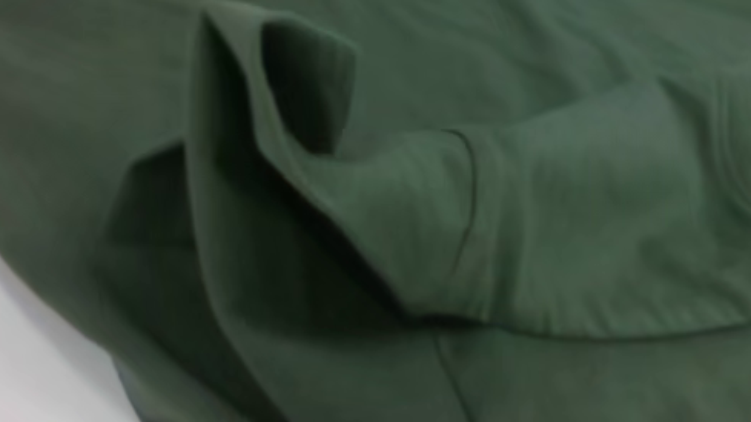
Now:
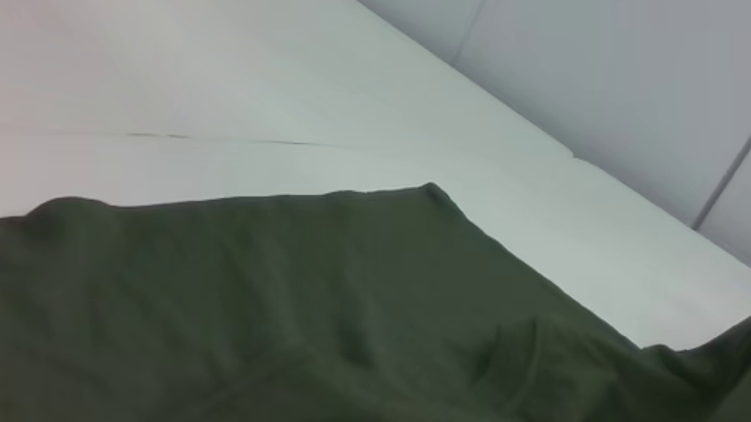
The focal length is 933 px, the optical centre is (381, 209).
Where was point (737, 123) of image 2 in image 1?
out of view
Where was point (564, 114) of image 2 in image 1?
out of view
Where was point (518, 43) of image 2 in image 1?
out of view
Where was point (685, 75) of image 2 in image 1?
out of view
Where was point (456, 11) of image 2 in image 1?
out of view
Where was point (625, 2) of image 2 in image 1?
out of view
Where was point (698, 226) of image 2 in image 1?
out of view
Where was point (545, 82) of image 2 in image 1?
out of view
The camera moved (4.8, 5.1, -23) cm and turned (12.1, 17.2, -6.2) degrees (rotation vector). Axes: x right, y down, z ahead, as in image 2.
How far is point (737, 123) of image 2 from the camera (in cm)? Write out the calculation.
In image 1: out of view, so can't triangulate
Estimated depth: about 102.4 cm
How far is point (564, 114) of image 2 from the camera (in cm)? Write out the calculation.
In image 1: out of view, so can't triangulate
Estimated depth: about 116.1 cm
